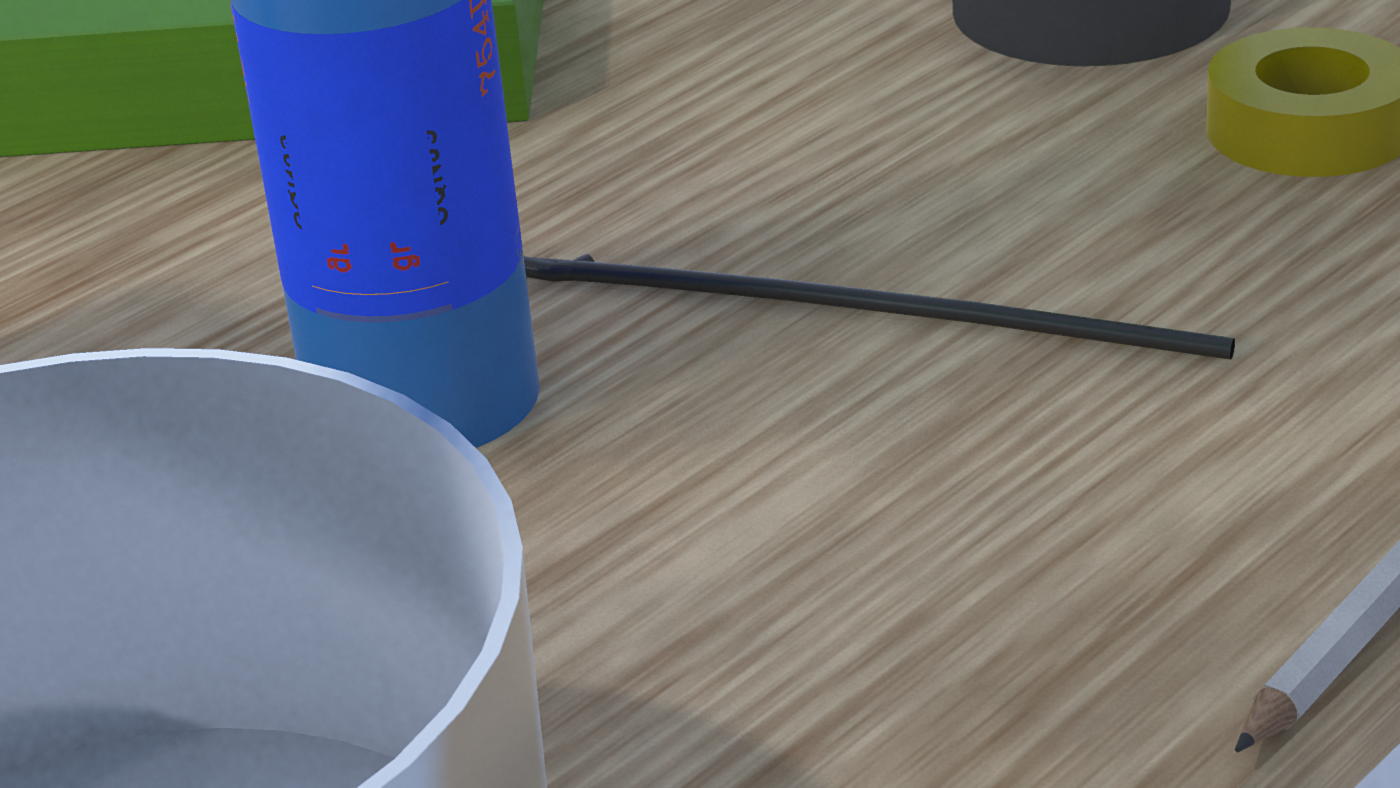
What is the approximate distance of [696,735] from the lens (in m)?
0.562

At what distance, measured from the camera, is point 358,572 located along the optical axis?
1.753 feet

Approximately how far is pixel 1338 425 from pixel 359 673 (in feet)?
0.809

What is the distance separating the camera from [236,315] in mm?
729

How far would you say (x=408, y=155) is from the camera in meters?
0.617

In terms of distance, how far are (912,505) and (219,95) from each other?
29.3 centimetres

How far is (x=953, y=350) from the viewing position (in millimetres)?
685

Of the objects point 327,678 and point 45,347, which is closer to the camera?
point 327,678

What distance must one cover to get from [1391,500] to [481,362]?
218mm

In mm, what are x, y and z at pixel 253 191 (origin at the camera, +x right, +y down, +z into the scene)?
(-132, -60, 791)

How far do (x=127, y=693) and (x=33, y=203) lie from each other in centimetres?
27.2

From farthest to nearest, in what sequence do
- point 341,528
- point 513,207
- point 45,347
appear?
1. point 45,347
2. point 513,207
3. point 341,528

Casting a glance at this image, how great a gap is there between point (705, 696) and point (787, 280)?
0.169m

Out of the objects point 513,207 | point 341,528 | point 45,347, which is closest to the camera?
point 341,528

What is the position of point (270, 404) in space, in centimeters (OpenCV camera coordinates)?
(-8.4, 0.2, 52.2)

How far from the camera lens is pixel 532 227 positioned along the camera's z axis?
759 mm

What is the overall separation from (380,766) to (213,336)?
200 mm

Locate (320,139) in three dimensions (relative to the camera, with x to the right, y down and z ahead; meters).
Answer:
(-0.087, -0.058, 0.615)

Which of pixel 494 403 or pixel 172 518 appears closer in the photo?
pixel 172 518

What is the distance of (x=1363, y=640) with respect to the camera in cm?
56.1

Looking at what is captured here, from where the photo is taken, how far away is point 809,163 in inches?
30.69

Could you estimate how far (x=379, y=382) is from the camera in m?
0.648
